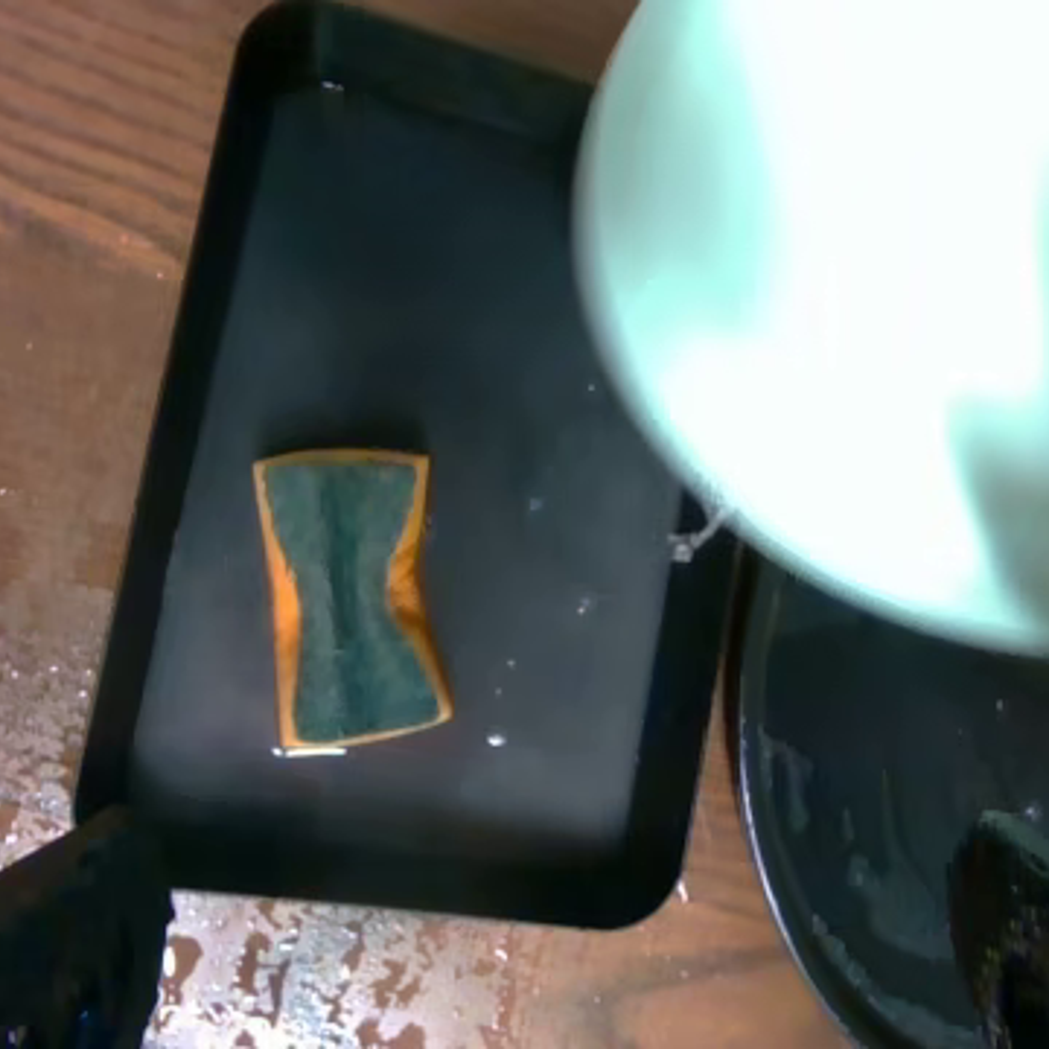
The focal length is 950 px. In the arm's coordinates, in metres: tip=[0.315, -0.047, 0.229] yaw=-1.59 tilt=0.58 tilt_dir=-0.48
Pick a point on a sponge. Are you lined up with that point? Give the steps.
Sponge: at (362, 694)
Where the gripper would land: (367, 670)
Gap right in the picture ≈ -0.001 m
Gap up in the picture ≈ -0.008 m
Picture right, in the arm's axes = (cos(yaw), sin(yaw)) = (cos(-1.59), sin(-1.59)) = (-0.019, -1.000)
Picture up, in the arm's axes = (-sin(yaw), cos(yaw)) = (1.000, -0.019)
Move = gap right · picture right + gap up · picture up = -0.001 · (-0.019, -1.000) + (-0.008) · (1.000, -0.019) = (-0.008, 0.001) m
Target = tip + move = (0.315, -0.047) + (-0.008, 0.001) = (0.307, -0.046) m
Distance to move = √((-0.008)² + 0.001²) = 0.008 m
Lined up (within 0.02 m)? 0.008 < 0.02, so yes
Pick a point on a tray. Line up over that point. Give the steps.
Tray: at (383, 330)
Where the gripper would land: (367, 670)
Gap right in the picture ≈ 0.005 m
Gap up in the picture ≈ 0.114 m
Picture right, in the arm's axes = (cos(yaw), sin(yaw)) = (cos(-1.59), sin(-1.59)) = (-0.019, -1.000)
Picture up, in the arm's axes = (-sin(yaw), cos(yaw)) = (1.000, -0.019)
Move = gap right · picture right + gap up · picture up = 0.005 · (-0.019, -1.000) + 0.114 · (1.000, -0.019) = (0.114, -0.007) m
Target = tip + move = (0.315, -0.047) + (0.114, -0.007) = (0.429, -0.054) m
Distance to move = √(0.114² + (-0.007)²) = 0.114 m
Already lined up (within 0.02 m)? 0.114 ≥ 0.02, so no
